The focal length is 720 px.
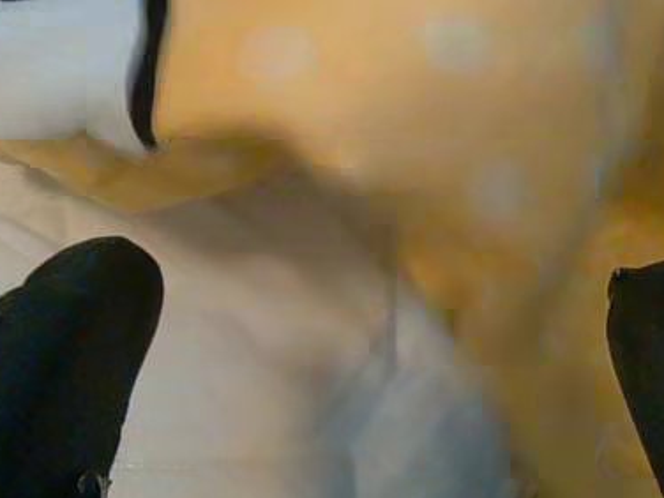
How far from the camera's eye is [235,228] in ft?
0.858

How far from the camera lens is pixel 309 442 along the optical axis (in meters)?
0.247

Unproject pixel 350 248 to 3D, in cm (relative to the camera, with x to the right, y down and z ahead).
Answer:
(0.7, 0.0, 26.4)

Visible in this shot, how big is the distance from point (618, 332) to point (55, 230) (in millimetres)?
215

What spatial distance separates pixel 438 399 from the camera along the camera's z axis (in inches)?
10.27

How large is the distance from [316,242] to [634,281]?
169 mm

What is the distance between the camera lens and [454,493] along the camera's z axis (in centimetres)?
26.7

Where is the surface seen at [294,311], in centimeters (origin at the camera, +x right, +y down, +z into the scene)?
(-1.3, 2.2, 25.5)

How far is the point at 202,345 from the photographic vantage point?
0.249 m

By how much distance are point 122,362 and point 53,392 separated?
0.020m

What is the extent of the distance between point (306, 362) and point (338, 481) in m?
0.041

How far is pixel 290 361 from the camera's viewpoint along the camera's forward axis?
0.251m

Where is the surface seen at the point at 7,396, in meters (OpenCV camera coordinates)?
(-0.029, 0.013, 0.065)

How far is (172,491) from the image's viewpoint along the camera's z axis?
235 millimetres

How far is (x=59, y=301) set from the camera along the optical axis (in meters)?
0.079

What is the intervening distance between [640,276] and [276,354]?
16.6 cm

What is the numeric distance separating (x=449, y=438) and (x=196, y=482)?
0.091m

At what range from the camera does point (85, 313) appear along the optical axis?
0.259 ft
